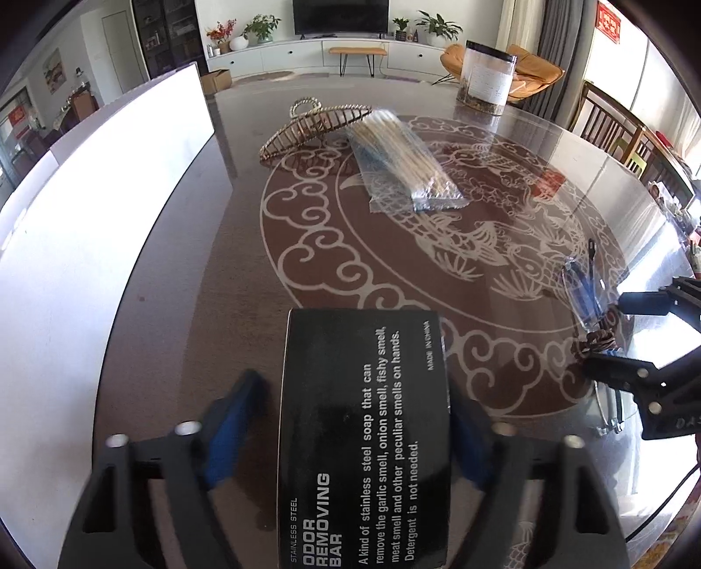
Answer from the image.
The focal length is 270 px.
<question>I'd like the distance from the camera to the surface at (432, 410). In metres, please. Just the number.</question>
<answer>0.082</answer>
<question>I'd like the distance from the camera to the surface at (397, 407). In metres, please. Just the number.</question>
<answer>0.083</answer>
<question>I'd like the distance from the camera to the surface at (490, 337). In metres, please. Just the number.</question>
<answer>0.132</answer>
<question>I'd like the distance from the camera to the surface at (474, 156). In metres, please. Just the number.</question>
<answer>0.222</answer>
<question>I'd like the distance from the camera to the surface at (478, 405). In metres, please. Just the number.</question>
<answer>0.082</answer>
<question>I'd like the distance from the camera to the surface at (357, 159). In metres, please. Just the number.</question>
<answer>0.196</answer>
